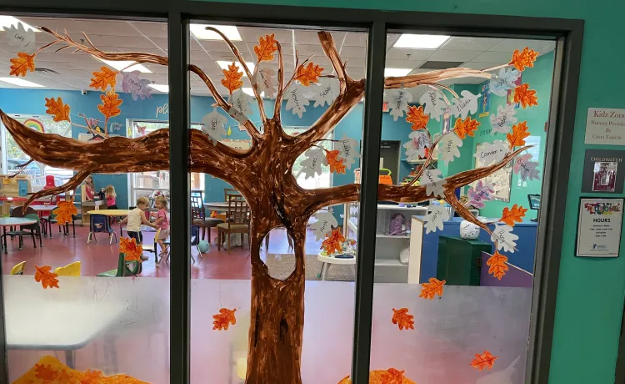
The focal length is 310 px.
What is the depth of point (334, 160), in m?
1.519
